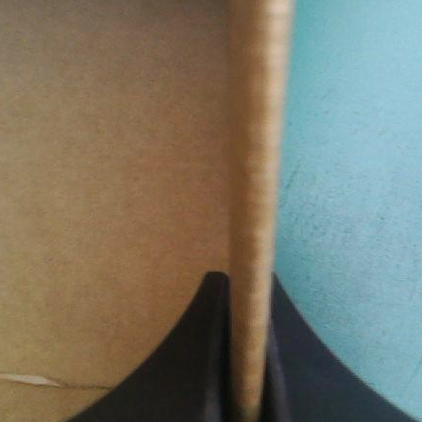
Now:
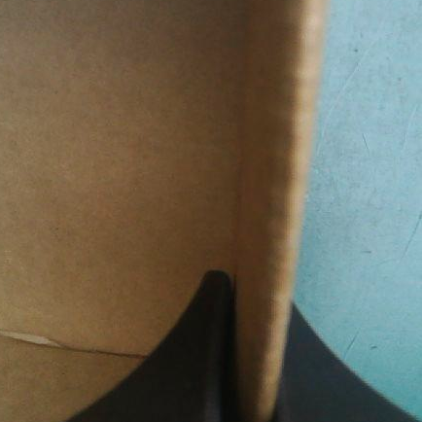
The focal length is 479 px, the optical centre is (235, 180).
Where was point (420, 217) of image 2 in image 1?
[421, 362]
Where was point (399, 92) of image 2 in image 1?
[413, 256]
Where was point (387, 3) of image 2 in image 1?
[410, 187]
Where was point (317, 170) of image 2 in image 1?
[339, 304]
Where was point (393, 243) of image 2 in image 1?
[395, 380]
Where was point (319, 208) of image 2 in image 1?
[336, 336]
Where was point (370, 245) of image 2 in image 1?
[375, 377]
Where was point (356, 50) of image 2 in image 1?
[382, 218]
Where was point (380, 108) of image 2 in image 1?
[396, 265]
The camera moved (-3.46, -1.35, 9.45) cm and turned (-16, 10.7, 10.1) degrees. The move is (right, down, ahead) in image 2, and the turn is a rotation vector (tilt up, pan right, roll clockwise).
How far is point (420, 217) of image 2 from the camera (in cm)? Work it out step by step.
In image 1: (421, 362)
Lens distortion: small
Without the rotation = (421, 362) rotated by (16, -10.7, -10.1) degrees = (331, 191)
Disparity in x = 331 − 420 = -89 px
Pixels from centre = 331 − 235 = 96 px
Depth = (focal length × move right − pixels from centre × move ahead) ÷ disparity = (479 × (-3.46) − 96 × 9.45) ÷ (-89) = (-1657.34 − 907.2) ÷ (-89) = -2564.54 ÷ (-89) = 28.8 cm
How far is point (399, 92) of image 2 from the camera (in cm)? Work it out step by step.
In image 1: (413, 256)
Lens distortion: small
Without the rotation = (413, 256) rotated by (16, -10.7, -10.1) degrees = (315, 98)
Disparity in x = 315 − 399 = -84 px
Pixels from centre = 315 − 235 = 80 px
Depth = (focal length × move right − pixels from centre × move ahead) ÷ disparity = (479 × (-3.46) − 80 × 9.45) ÷ (-84) = (-1657.34 − 756) ÷ (-84) = -2413.34 ÷ (-84) = 28.7 cm
